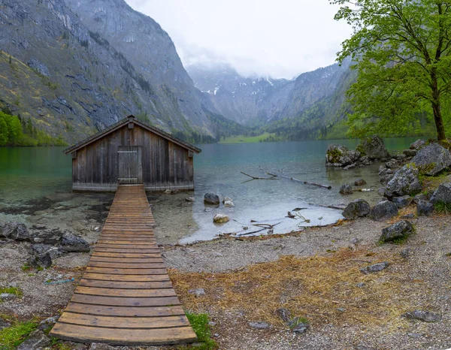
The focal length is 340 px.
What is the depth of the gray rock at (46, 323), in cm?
590.2
